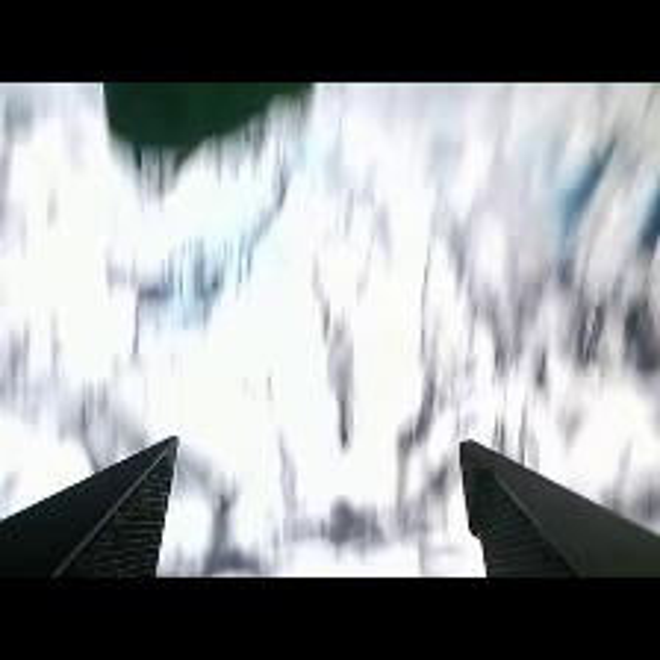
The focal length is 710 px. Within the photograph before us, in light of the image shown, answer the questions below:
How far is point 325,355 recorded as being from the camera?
364 millimetres

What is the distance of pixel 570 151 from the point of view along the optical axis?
1.322ft

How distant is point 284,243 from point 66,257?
11.0cm

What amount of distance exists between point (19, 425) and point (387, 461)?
0.18m

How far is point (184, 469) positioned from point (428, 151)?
0.21 meters

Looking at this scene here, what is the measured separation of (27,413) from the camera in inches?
13.21

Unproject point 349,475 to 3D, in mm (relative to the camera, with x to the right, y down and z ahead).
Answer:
(20, 67, 355)

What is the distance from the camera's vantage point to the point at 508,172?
39.5 centimetres

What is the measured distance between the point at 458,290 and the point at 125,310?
0.17 metres

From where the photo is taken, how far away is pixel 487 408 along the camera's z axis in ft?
1.22

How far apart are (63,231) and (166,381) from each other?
0.09 m

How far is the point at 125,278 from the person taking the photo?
1.159 feet

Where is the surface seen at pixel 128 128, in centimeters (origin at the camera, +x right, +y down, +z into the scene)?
(-9.3, -11.0, 36.5)

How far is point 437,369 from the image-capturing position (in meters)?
0.37

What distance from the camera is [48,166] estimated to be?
356 millimetres

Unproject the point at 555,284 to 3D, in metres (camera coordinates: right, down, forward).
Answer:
(0.136, -0.032, 0.390)

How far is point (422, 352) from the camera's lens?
372 mm

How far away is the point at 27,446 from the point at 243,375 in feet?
0.35
